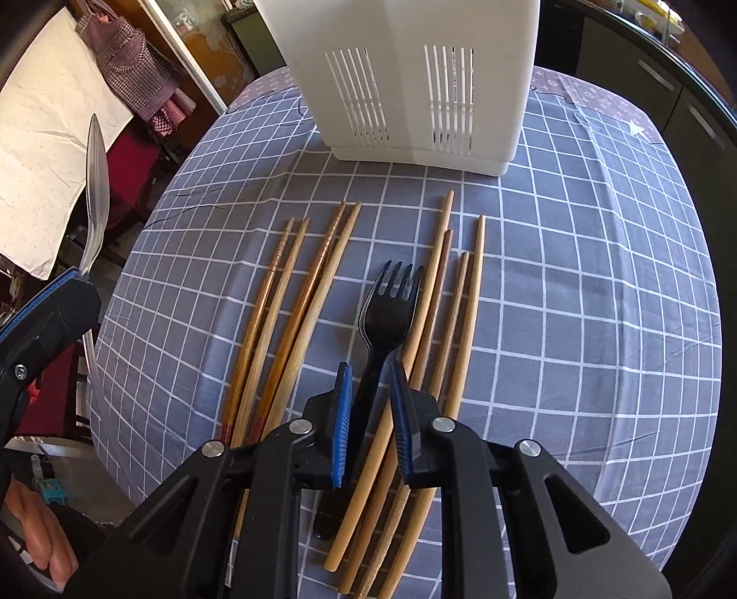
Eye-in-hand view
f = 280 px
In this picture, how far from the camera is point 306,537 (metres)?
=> 0.121m, roughly.
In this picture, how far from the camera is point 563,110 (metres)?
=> 0.178m, roughly.
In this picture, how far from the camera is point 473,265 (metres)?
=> 0.150m, roughly.
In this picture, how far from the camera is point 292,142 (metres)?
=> 0.226m, roughly.
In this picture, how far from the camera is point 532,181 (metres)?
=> 0.161m, roughly.
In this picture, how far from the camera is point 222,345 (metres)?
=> 0.172m, roughly.
